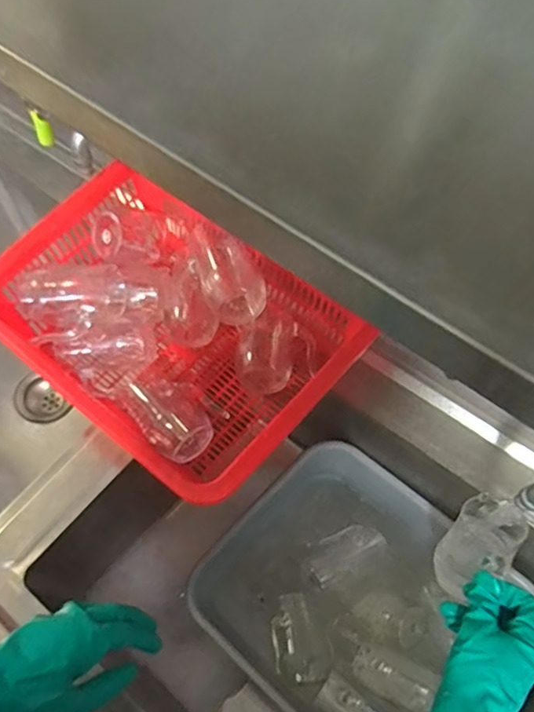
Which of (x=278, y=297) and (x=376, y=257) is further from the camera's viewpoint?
(x=278, y=297)

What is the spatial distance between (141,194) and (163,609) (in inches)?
23.56

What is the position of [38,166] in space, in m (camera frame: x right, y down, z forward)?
(-0.383, -0.306, 0.971)

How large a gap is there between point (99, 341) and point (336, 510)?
0.425m

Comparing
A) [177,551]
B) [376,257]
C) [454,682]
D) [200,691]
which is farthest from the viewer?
[177,551]

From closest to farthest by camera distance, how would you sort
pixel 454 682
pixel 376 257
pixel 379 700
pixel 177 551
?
pixel 376 257 → pixel 454 682 → pixel 379 700 → pixel 177 551

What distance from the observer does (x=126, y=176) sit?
2.505ft

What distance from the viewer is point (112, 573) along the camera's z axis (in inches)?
32.27

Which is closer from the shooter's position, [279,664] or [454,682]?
[454,682]

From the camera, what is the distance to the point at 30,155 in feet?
3.188

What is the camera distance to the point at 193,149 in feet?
1.071

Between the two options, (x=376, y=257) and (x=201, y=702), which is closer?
(x=376, y=257)

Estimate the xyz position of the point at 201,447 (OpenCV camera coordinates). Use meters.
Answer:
(-0.078, 0.109, 0.649)

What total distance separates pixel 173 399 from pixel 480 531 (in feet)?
1.192

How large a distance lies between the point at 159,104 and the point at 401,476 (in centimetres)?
57.4

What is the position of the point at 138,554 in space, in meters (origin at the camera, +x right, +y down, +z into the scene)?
(-0.203, 0.314, 0.842)

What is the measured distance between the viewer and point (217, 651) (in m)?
0.775

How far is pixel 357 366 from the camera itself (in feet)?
2.379

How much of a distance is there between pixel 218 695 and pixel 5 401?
0.653 metres

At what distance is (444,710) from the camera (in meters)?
0.441

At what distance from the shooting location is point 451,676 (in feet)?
1.524

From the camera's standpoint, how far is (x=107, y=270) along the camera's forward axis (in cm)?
67.2

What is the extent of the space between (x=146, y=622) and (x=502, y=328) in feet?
1.316
